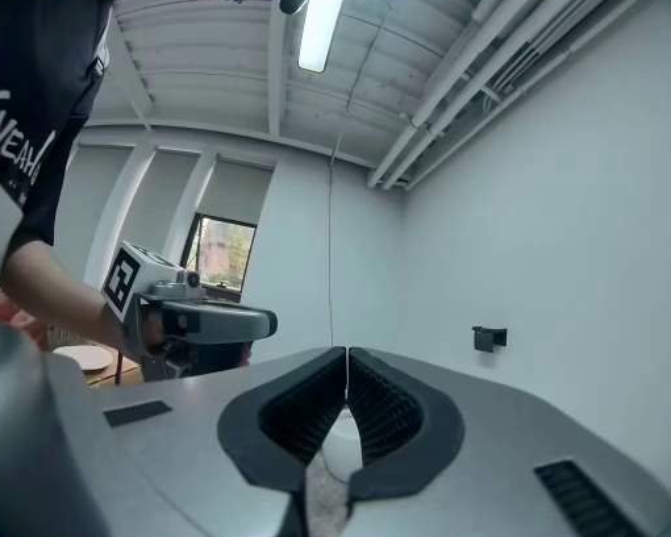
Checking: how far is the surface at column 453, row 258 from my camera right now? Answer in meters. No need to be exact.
About 1.4m.
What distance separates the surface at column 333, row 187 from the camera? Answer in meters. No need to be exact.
About 2.1m.
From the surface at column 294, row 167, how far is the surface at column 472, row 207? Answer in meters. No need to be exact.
About 1.8m.
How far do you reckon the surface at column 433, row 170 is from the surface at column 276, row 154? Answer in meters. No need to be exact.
About 1.7m.
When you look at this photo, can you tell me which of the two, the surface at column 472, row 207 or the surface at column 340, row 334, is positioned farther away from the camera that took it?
The surface at column 340, row 334.
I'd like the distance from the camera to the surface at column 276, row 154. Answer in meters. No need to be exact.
About 1.9m.
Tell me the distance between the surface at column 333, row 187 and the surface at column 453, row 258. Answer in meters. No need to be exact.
About 1.4m.
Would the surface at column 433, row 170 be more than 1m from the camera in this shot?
Yes.
